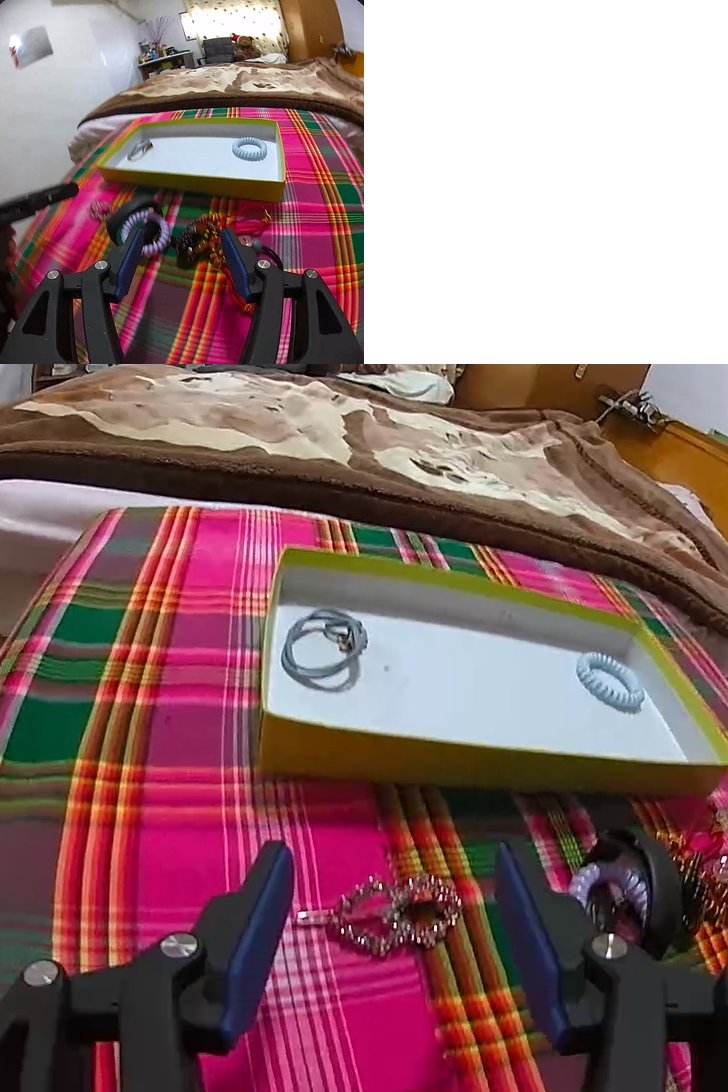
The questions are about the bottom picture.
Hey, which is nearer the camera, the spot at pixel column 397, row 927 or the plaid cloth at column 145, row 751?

the spot at pixel column 397, row 927

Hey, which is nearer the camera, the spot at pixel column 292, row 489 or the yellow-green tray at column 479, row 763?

the yellow-green tray at column 479, row 763

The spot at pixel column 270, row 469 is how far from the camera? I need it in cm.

approx. 48.7 cm

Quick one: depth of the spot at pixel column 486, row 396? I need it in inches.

approx. 74.5 in

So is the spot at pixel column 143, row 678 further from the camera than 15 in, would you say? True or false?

false

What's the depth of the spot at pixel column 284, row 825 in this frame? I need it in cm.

approx. 18.4 cm

